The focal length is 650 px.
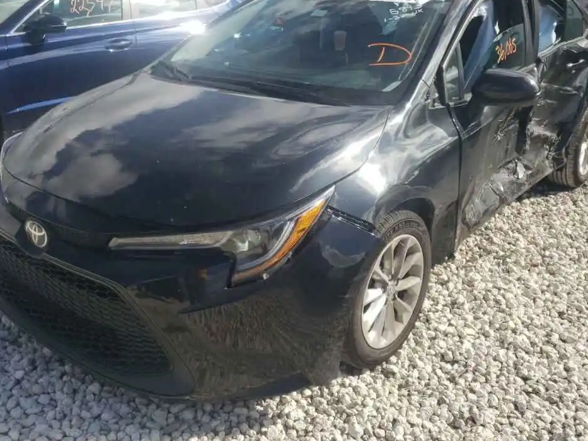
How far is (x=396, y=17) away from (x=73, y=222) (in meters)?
1.94

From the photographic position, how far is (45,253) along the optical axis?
2.39m

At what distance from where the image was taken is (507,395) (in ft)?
9.18

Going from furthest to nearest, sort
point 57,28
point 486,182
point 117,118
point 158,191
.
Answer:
point 57,28 → point 486,182 → point 117,118 → point 158,191

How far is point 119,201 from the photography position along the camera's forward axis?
2.34m

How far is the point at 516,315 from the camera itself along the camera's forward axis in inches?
133

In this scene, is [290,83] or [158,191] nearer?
[158,191]

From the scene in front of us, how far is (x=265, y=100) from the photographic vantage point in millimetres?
2966

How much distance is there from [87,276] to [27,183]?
1.84 ft

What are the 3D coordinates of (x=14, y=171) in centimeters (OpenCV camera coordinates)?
(-118, -21, 269)

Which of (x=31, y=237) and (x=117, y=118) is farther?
(x=117, y=118)

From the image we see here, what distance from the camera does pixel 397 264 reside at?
9.23 ft

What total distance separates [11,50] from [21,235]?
319 cm

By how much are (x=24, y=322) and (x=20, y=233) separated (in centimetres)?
41

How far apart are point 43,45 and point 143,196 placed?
353cm

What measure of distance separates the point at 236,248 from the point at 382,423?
0.96 meters

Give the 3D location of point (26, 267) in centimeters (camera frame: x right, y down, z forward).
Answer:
(-105, 18, 254)

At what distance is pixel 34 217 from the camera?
7.96 ft

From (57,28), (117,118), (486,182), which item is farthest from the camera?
(57,28)

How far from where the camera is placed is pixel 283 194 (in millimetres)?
2345

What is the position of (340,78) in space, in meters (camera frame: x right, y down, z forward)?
(0.22, -0.69, 3.09)

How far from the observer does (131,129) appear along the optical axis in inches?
109

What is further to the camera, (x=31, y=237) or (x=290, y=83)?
(x=290, y=83)
